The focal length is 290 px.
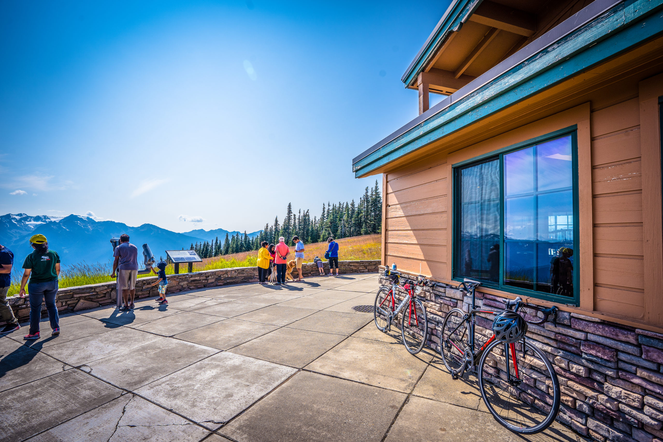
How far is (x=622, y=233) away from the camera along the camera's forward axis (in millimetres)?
2486

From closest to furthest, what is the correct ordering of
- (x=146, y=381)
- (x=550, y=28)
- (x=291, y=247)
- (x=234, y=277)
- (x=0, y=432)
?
1. (x=0, y=432)
2. (x=146, y=381)
3. (x=550, y=28)
4. (x=234, y=277)
5. (x=291, y=247)

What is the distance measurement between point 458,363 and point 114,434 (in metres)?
3.94

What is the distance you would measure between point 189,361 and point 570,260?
485cm

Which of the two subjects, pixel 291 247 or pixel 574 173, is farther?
pixel 291 247

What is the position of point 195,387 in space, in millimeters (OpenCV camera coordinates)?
(-1590, 1943, 3375)

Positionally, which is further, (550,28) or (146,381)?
(550,28)

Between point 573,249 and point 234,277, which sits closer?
point 573,249

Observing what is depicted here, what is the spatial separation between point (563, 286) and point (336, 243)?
9688 millimetres

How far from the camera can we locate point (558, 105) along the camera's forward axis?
296cm

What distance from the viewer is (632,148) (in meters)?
2.44

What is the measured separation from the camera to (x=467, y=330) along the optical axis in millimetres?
3602

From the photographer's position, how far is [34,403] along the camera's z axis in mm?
3059

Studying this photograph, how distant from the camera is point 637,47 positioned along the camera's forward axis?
203 cm

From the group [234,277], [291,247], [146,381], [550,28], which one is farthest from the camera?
[291,247]

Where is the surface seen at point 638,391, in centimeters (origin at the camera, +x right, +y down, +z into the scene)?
(234, 130, 220)

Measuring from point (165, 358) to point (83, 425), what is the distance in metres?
1.50

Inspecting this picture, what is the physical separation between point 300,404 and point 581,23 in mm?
4248

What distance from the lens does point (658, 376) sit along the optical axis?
2.09 meters

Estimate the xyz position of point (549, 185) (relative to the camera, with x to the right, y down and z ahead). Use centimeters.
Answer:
(239, -39, 317)

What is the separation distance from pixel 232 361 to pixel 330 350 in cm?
142

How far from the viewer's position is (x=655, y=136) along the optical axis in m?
2.28

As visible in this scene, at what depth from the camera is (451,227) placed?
14.8 ft
